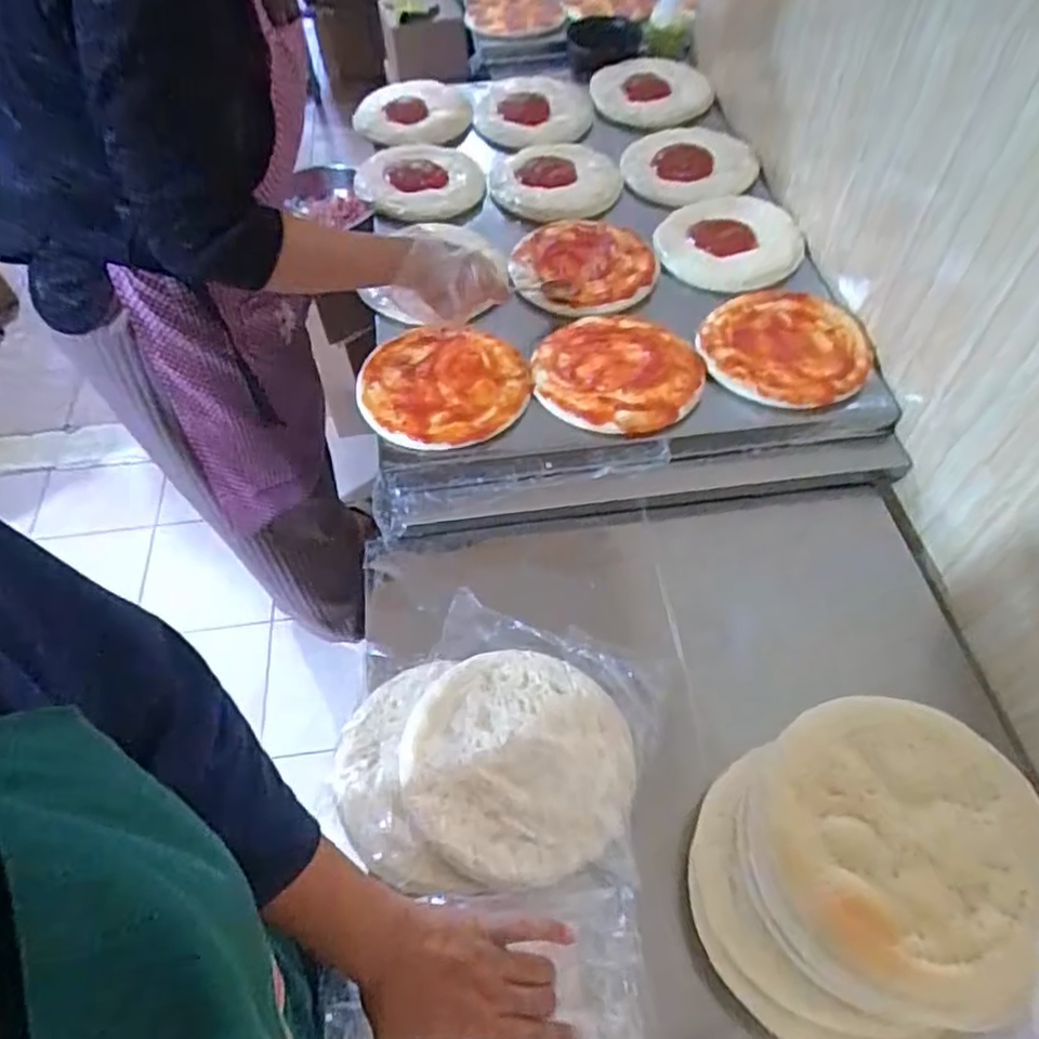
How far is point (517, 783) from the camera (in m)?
0.621
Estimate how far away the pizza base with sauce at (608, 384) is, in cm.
84.7
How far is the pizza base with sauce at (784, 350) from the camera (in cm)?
86.9
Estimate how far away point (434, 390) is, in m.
0.838
